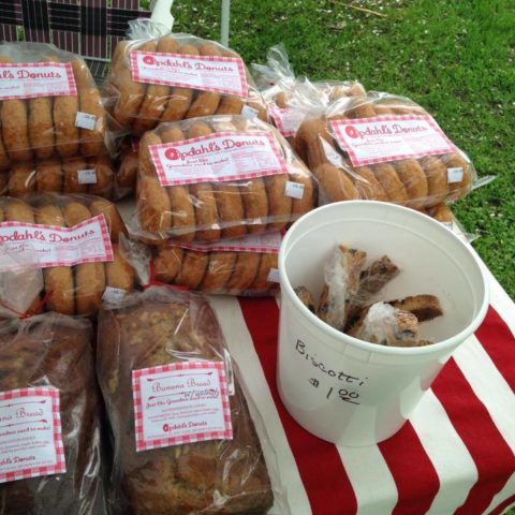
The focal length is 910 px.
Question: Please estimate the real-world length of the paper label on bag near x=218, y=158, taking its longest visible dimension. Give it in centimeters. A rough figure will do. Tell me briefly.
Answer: Looks like 14cm.

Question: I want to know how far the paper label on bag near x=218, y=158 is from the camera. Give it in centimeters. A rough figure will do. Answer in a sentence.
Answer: I'd say 102cm.

